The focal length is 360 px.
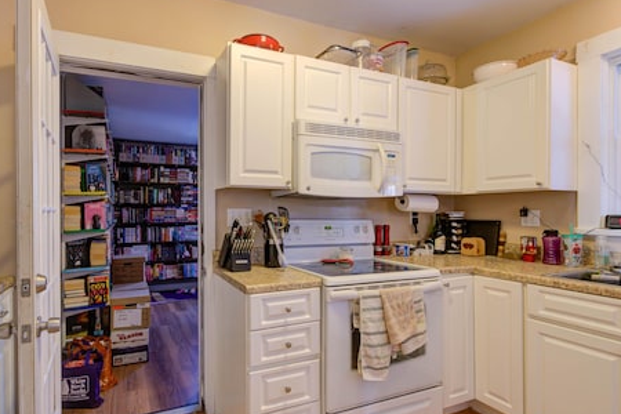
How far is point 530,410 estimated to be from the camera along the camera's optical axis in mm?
1926

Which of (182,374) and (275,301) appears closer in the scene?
(275,301)

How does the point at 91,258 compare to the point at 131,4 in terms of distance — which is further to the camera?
the point at 91,258

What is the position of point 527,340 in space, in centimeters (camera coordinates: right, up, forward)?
(108, -68, 195)

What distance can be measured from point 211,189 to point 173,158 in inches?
149

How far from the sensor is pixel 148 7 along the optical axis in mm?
1893

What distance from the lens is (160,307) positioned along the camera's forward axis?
4.29 metres

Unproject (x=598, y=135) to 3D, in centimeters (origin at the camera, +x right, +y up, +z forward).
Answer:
(164, 41, 230)

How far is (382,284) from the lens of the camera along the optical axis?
1806 mm

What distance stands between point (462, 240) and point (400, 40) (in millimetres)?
1525

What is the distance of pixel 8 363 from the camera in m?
1.42

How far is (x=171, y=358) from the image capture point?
2.79 meters

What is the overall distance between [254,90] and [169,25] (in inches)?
25.6

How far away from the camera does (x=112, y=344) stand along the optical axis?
255cm

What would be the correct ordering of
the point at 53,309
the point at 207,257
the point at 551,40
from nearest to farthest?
the point at 53,309 < the point at 207,257 < the point at 551,40

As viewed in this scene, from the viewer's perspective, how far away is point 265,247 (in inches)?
80.6

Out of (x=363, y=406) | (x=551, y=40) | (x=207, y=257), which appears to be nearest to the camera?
(x=363, y=406)

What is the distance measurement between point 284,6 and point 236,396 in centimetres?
221

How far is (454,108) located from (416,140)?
412 millimetres

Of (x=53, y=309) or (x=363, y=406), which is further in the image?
(x=363, y=406)

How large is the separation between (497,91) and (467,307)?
138 centimetres

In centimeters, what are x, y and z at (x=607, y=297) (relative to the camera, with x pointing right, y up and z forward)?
(125, -39, 168)

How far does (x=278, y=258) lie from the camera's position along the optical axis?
1995 millimetres
